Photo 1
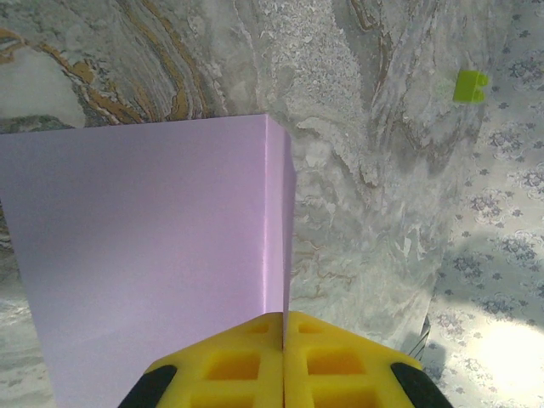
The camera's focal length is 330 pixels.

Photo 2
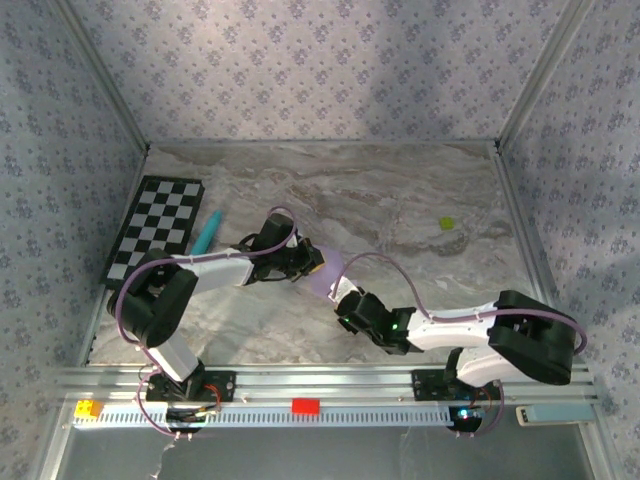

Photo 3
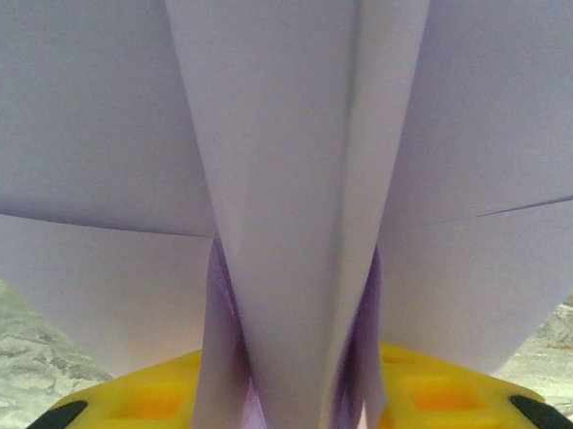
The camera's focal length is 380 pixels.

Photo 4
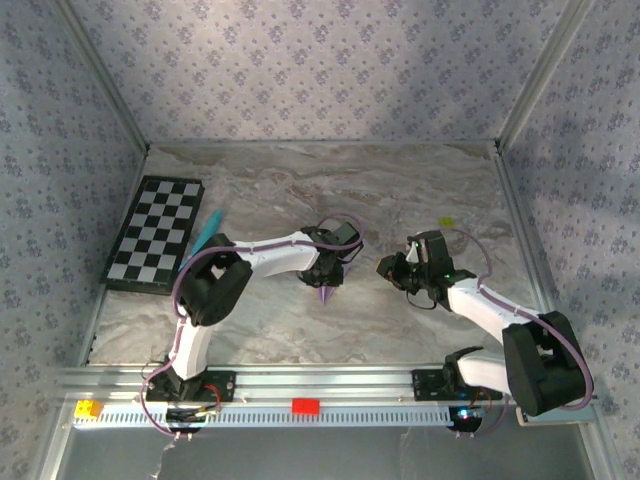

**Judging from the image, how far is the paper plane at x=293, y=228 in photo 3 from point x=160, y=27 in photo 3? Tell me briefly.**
~4.7cm

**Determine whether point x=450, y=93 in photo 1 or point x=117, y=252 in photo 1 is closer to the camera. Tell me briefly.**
Point x=117, y=252 in photo 1 is nearer the lens.

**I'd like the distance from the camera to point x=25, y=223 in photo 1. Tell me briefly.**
8.9cm, roughly.

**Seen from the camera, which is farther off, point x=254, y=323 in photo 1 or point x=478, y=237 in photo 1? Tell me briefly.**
Point x=478, y=237 in photo 1 is the farther one.

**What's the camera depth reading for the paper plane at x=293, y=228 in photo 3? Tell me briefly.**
Maybe 7.8cm.

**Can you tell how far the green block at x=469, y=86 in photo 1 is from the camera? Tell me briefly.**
Maybe 34.9cm.

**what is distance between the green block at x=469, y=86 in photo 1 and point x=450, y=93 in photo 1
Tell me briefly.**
Around 2.0cm, point to point.

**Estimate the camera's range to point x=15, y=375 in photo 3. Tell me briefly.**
9.3cm or so.

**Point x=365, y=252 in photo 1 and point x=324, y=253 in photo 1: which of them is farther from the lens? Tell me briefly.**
Farther: point x=365, y=252 in photo 1

